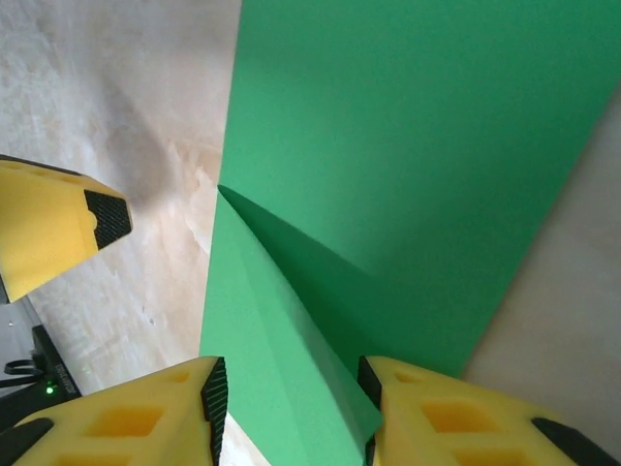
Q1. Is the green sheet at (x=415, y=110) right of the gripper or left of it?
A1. right

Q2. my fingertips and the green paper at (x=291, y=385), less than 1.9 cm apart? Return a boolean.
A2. False

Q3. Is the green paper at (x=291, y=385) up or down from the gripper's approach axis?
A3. down

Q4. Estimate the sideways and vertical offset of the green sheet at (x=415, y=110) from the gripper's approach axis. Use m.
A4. 0.03 to the right, 0.06 up

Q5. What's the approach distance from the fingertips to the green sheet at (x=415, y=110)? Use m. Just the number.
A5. 0.02

